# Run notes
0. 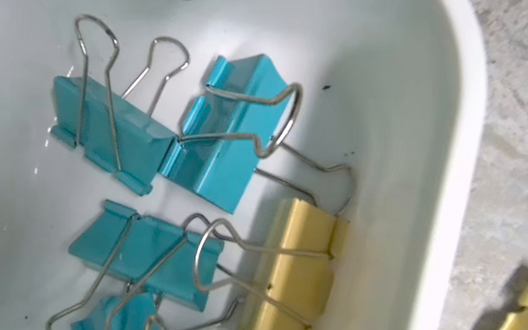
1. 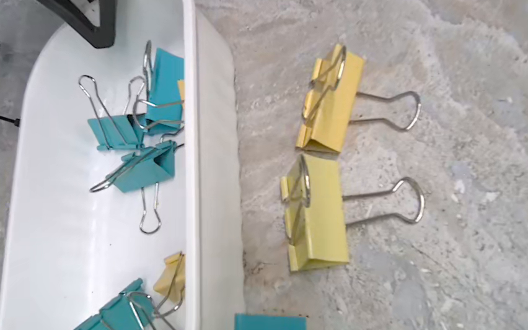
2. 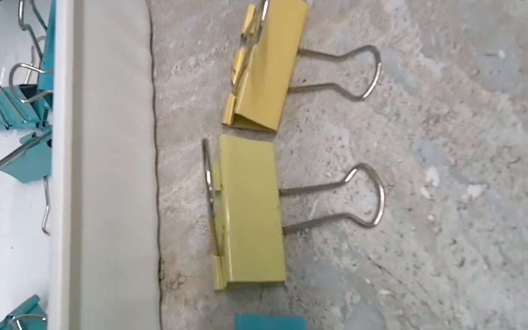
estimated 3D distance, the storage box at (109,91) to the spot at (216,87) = 0.049 meters
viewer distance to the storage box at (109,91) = 0.165 meters
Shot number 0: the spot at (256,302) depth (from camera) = 0.143 meters
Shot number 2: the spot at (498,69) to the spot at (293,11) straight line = 0.074 meters
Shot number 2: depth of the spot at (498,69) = 0.141 meters
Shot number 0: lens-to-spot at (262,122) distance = 0.151 meters
